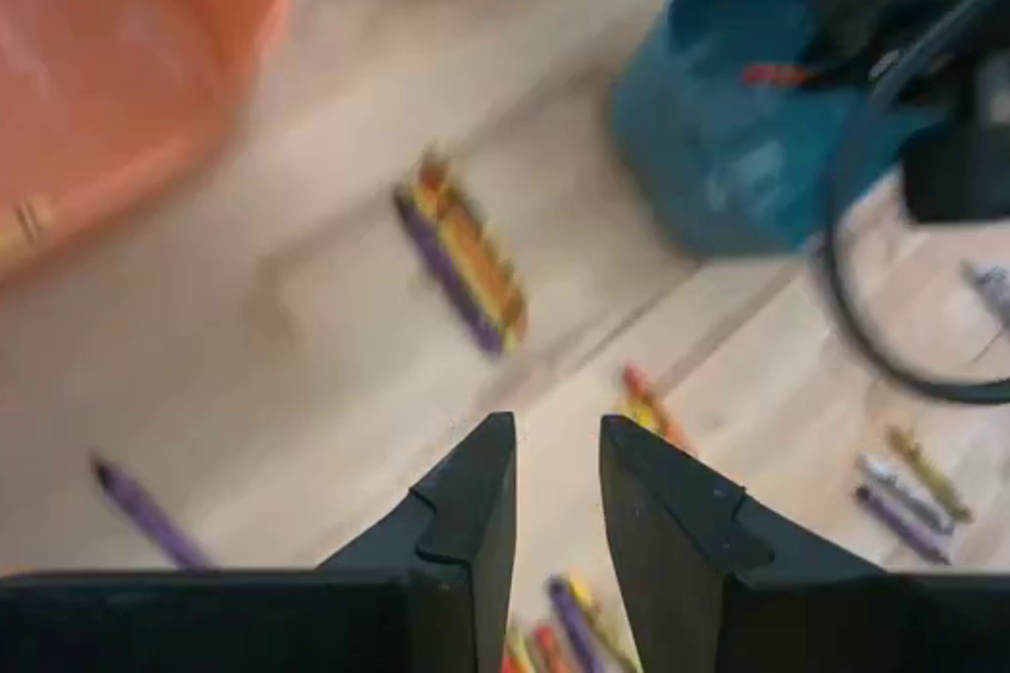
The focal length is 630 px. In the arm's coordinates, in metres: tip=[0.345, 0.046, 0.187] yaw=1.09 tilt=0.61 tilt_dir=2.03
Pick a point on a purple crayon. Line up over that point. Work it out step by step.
Purple crayon: at (124, 491)
Where the gripper would land: (369, 424)
Offset right in the picture ≈ -0.098 m
Offset up in the picture ≈ -0.026 m
Picture right, in the arm's axes = (cos(yaw), sin(yaw)) = (cos(1.09), sin(1.09)) = (0.462, 0.887)
Picture up, in the arm's axes = (-sin(yaw), cos(yaw)) = (-0.887, 0.462)
Move = offset right × picture right + offset up × picture up = -0.098 × (0.462, 0.887) + (-0.026) × (-0.887, 0.462) = (-0.022, -0.099) m
Target = tip + move = (0.345, 0.046) + (-0.022, -0.099) = (0.323, -0.053) m
Length of the move = √((-0.022)² + (-0.099)²) = 0.101 m
Lined up to begin with (within 0.02 m)? 0.101 ≥ 0.02, so no
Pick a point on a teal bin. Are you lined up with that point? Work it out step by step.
Teal bin: at (753, 131)
Where the gripper would land: (369, 424)
Offset right in the picture ≈ 0.226 m
Offset up in the picture ≈ 0.177 m
Picture right, in the arm's axes = (cos(yaw), sin(yaw)) = (cos(1.09), sin(1.09)) = (0.462, 0.887)
Picture up, in the arm's axes = (-sin(yaw), cos(yaw)) = (-0.887, 0.462)
Move = offset right × picture right + offset up × picture up = 0.226 × (0.462, 0.887) + 0.177 × (-0.887, 0.462) = (-0.053, 0.282) m
Target = tip + move = (0.345, 0.046) + (-0.053, 0.282) = (0.292, 0.328) m
Length of the move = √((-0.053)² + 0.282²) = 0.287 m
Lined up (within 0.02 m)? 0.287 ≥ 0.02, so no
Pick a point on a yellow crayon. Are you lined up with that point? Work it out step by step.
Yellow crayon: at (932, 477)
Where the gripper would land: (369, 424)
Offset right in the picture ≈ 0.370 m
Offset up in the picture ≈ -0.038 m
Picture right, in the arm's axes = (cos(yaw), sin(yaw)) = (cos(1.09), sin(1.09)) = (0.462, 0.887)
Picture up, in the arm's axes = (-sin(yaw), cos(yaw)) = (-0.887, 0.462)
Move = offset right × picture right + offset up × picture up = 0.370 × (0.462, 0.887) + (-0.038) × (-0.887, 0.462) = (0.205, 0.311) m
Target = tip + move = (0.345, 0.046) + (0.205, 0.311) = (0.550, 0.357) m
Length of the move = √(0.205² + 0.311²) = 0.372 m
Lined up (within 0.02 m)? 0.372 ≥ 0.02, so no
